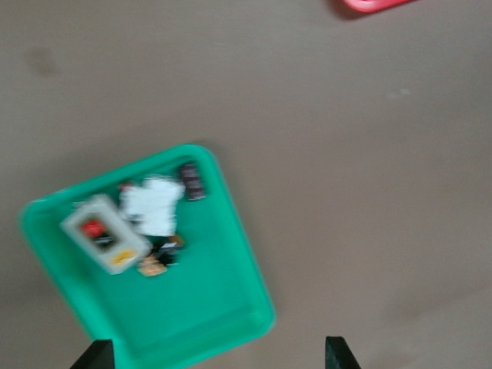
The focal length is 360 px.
### Operator question: is the green tray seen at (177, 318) on the right of the gripper? Return a boolean.
false

### Estimate depth: the green tray. A rough figure will do.
approx. 57cm

